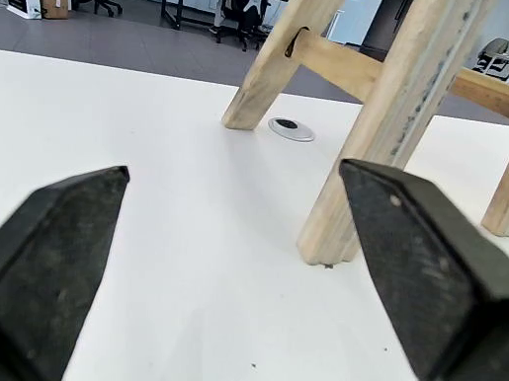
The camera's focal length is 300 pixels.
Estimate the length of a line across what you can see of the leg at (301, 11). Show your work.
Real size ≈ 4.6 cm
Edges: (288, 2), (325, 27)
Size in pixels = sqrt((325 - 288)^2 + (27 - 2)^2) = 45 px
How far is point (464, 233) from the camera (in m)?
0.058
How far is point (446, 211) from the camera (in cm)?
6.3
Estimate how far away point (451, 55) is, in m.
0.179
